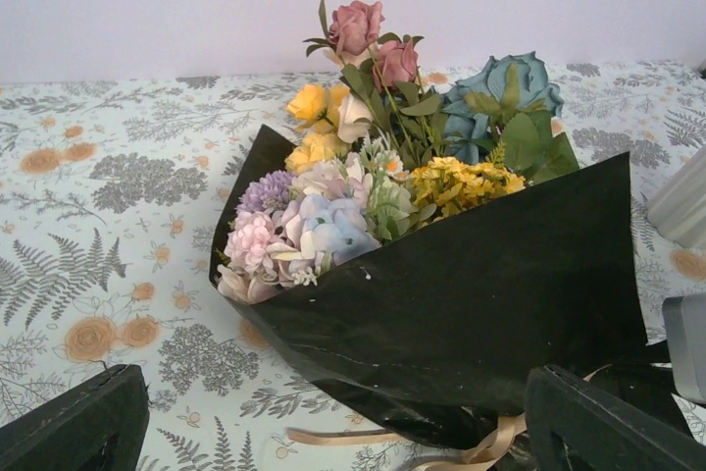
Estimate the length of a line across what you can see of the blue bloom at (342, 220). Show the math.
Actual size ≈ 3.2 cm
Opposite edges: (313, 236), (360, 212)
Size in pixels = √((360 − 313)² + (236 − 212)²) = 53 px
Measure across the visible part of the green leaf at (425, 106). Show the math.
Actual size ≈ 3.1 cm
Opposite edges: (408, 115), (440, 100)
Size in pixels = √((440 − 408)² + (115 − 100)²) = 35 px
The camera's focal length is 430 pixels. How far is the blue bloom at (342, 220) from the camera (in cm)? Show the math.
Depth = focal length × actual size ÷ size in pixels = 430 × 3.2 ÷ 53 = 26.0 cm
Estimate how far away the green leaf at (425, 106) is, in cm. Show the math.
Depth = focal length × actual size ÷ size in pixels = 430 × 3.1 ÷ 35 = 38.1 cm
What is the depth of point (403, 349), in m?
0.251
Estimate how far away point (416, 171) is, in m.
0.333
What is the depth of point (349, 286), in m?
0.233
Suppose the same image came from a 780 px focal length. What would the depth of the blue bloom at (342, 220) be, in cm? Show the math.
Depth = focal length × actual size ÷ size in pixels = 780 × 3.2 ÷ 53 = 47.1 cm
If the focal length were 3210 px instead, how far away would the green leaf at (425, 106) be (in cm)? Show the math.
Depth = focal length × actual size ÷ size in pixels = 3210 × 3.1 ÷ 35 = 284.3 cm
